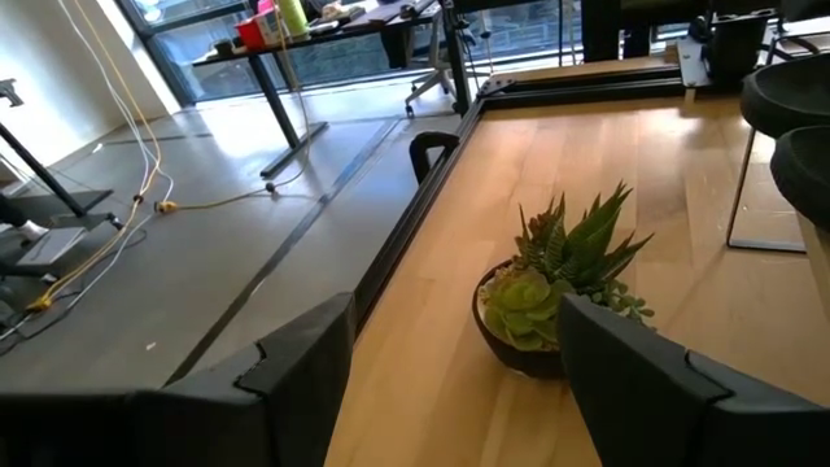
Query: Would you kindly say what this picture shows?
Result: The picture shows a small bowl of succulents on a wooden tabletop between two dark gripper fingers, with a workspace in the background.
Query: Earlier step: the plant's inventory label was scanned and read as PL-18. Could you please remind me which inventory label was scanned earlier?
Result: The scanned inventory label was PL-18.
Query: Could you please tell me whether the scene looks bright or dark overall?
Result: Fairly bright, with daylight.
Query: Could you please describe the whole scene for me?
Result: A dark bowl planted with green succulents sits on a light wooden table with a black frame along its edge, and two black gripper fingers reach in from the bottom. Beyond the table is a grey floor with yellow and white cables running across it. In the background there is a cluttered desk in front of large windows.
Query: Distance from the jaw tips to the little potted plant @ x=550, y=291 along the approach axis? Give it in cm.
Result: 17.0
